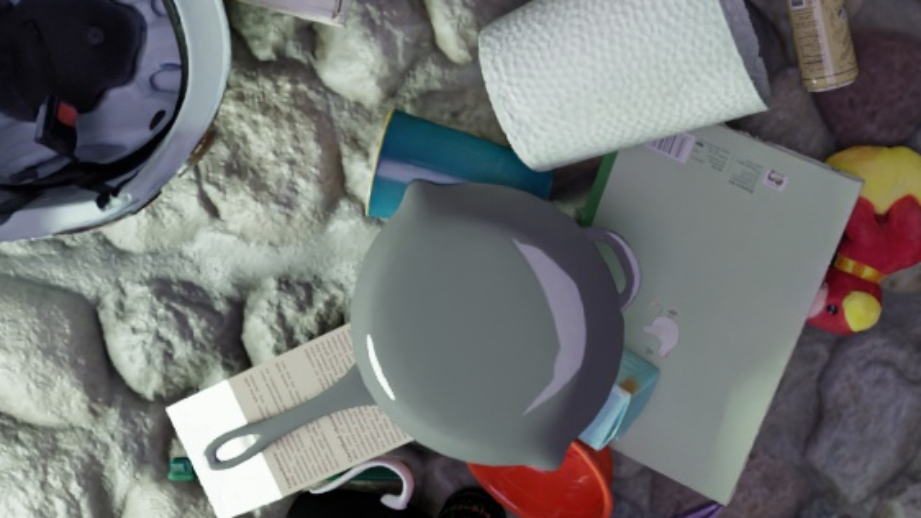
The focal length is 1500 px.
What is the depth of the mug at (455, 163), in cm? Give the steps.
Endpoints: (379, 148), (550, 196)
Physical size: about 12.5 cm
Size in pixels = sqrt((550 - 379)^2 + (196 - 148)^2) = 178 px
Depth = focal length * physical size / size in pixels = 1500 * 12.5 / 178 = 105.3 cm
